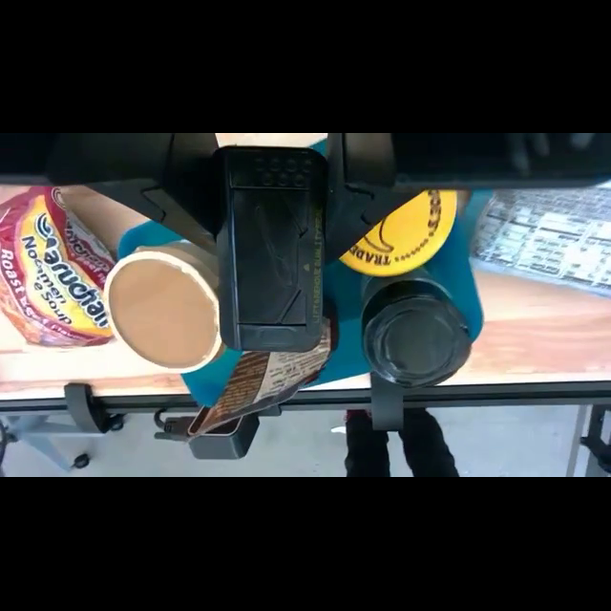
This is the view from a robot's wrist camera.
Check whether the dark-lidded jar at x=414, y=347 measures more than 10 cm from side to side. No
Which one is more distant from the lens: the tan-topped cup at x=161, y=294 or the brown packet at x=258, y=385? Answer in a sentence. Out of the tan-topped cup at x=161, y=294 and the brown packet at x=258, y=385, the one further from the camera is the brown packet.
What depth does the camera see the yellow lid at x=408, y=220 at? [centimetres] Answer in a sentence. The range from the camera to the yellow lid at x=408, y=220 is 10.8 cm.
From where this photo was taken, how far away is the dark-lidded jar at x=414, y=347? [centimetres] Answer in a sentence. Seen from the camera, the dark-lidded jar at x=414, y=347 lies at a depth of 12.7 cm.
